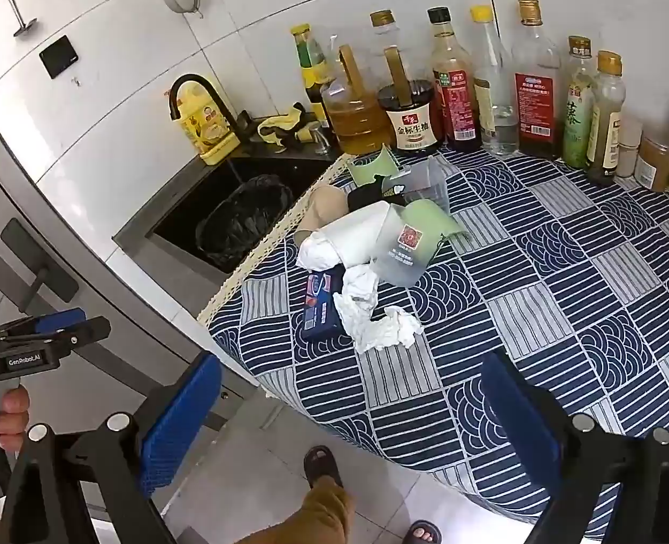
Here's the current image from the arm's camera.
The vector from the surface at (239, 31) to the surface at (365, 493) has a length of 1.443 m.
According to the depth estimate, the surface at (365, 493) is 0.954 m from the camera.
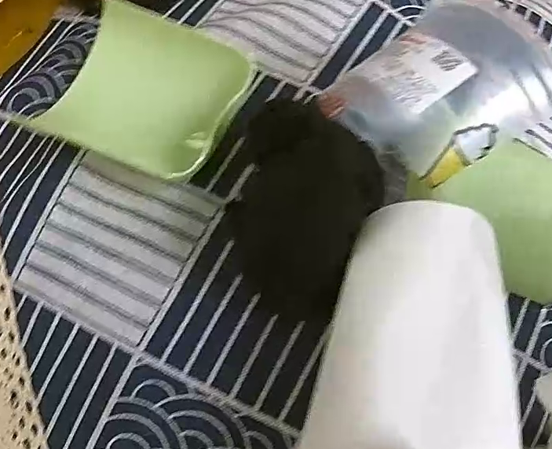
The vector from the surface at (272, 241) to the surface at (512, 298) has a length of 0.119 m.
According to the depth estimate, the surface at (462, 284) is 0.142 m from the camera.
